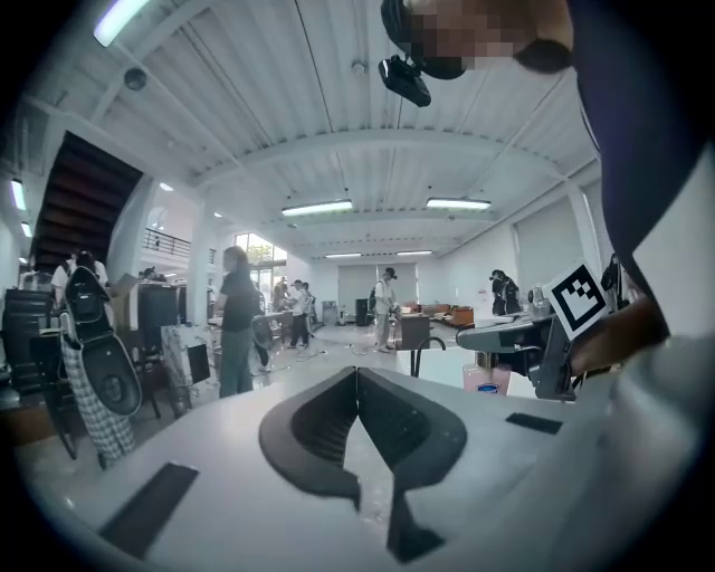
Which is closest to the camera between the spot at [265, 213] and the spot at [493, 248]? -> The spot at [265, 213]
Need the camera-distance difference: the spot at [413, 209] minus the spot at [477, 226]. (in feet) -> About -2.2 ft
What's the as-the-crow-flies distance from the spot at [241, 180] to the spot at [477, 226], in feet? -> About 18.5 ft
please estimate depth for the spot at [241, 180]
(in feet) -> About 6.8 ft
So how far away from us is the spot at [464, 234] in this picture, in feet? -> About 15.3 ft
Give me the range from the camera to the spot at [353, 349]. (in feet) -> About 12.0 ft
